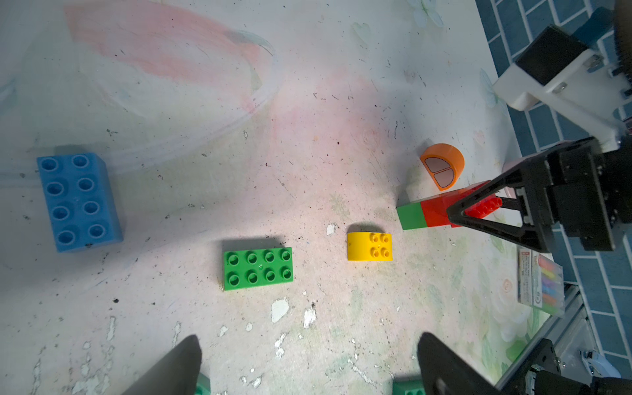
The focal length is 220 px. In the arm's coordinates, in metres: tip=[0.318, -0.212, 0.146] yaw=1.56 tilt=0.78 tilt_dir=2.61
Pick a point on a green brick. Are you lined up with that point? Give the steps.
Green brick: pixel (253, 268)
Where the gripper would land if it went straight down: (248, 292)
Error right in the picture ≈ 0.000 m
Error up in the picture ≈ 0.022 m
Picture right, in the arm's axes = (cos(yaw), sin(yaw)) = (cos(1.56), sin(1.56)) = (0.011, 1.000)
Picture up, in the arm's axes = (-sin(yaw), cos(yaw)) = (-1.000, 0.011)
Move = error right · picture right + error up · picture up = 0.000 · (0.011, 1.000) + 0.022 · (-1.000, 0.011) = (-0.022, 0.000) m
Target = tip + move = (0.318, -0.212) + (-0.022, 0.000) = (0.296, -0.212) m
Distance to move = √((-0.022)² + 0.000²) = 0.022 m
Lined up (within 0.02 m)? 0.022 ≥ 0.02, so no
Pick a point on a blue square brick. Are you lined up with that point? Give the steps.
Blue square brick: pixel (73, 176)
Where the gripper would land if it went straight down: (248, 292)
Error right in the picture ≈ -0.130 m
Error up in the picture ≈ 0.086 m
Picture right, in the arm's axes = (cos(yaw), sin(yaw)) = (cos(1.56), sin(1.56)) = (0.011, 1.000)
Picture up, in the arm's axes = (-sin(yaw), cos(yaw)) = (-1.000, 0.011)
Move = error right · picture right + error up · picture up = -0.130 · (0.011, 1.000) + 0.086 · (-1.000, 0.011) = (-0.087, -0.129) m
Target = tip + move = (0.318, -0.212) + (-0.087, -0.129) = (0.231, -0.341) m
Distance to move = √((-0.087)² + (-0.129)²) = 0.156 m
Lined up (within 0.02 m)? 0.156 ≥ 0.02, so no
